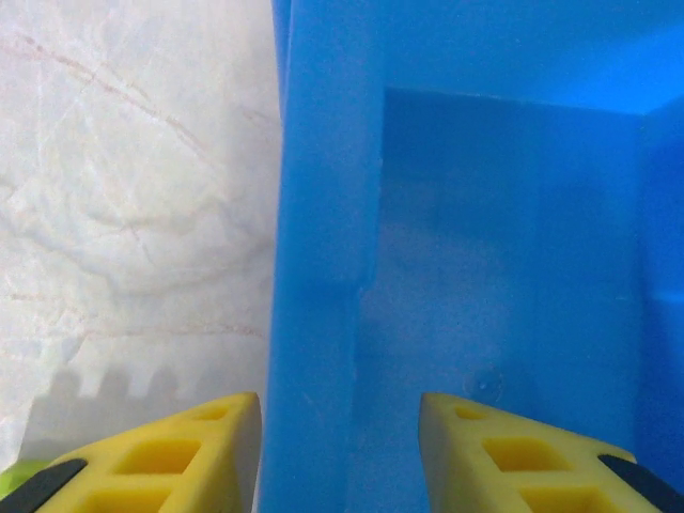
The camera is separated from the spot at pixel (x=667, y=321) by 0.160m.
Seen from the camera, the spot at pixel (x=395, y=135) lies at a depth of 0.160m.
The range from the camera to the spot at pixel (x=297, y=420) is 0.073m.
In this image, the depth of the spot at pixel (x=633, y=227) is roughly 0.169m.
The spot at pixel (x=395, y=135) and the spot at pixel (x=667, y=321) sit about 0.126m from each other.
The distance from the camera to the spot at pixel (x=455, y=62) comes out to 0.147m.
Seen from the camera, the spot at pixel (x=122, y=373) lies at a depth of 0.150m.
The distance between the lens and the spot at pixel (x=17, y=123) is 0.146m.
